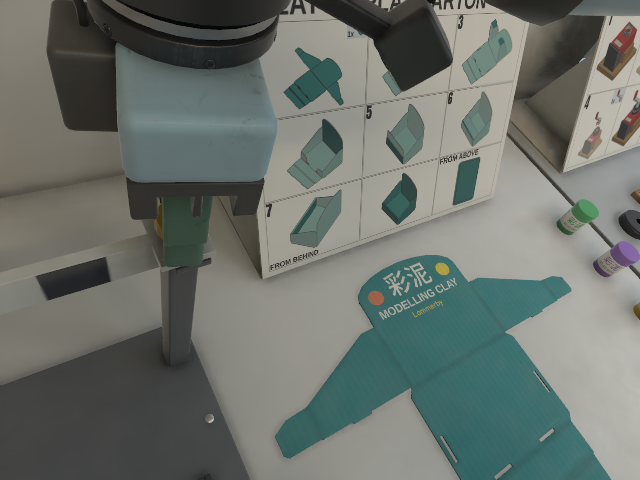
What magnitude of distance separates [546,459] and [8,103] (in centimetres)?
66.6

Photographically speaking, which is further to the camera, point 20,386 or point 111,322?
point 111,322

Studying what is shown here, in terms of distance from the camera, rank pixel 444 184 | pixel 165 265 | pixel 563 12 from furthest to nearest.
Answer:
pixel 444 184 → pixel 165 265 → pixel 563 12

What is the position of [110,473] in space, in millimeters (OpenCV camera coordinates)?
(-176, 196, 368)

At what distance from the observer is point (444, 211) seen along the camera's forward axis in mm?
657

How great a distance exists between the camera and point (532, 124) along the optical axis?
34.74 inches

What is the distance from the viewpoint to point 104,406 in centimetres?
39.4

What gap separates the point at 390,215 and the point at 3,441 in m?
0.469

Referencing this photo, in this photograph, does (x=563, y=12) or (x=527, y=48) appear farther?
(x=527, y=48)

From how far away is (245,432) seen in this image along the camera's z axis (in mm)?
421

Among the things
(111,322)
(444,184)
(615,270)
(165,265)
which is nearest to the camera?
(165,265)

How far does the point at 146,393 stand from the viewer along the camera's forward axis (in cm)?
40.9

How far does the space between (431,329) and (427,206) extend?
182 millimetres

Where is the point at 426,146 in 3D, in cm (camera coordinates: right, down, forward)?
(14.0, -12.3, 57.6)

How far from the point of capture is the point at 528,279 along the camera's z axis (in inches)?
25.21

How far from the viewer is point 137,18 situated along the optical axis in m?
0.128

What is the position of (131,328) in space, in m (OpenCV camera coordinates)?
(-0.192, 0.090, 0.446)

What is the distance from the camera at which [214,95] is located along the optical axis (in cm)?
13.7

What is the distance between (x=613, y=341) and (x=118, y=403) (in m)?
0.637

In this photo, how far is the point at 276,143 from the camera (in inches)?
17.69

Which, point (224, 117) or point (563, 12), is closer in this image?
point (563, 12)

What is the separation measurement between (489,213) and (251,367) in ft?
1.489
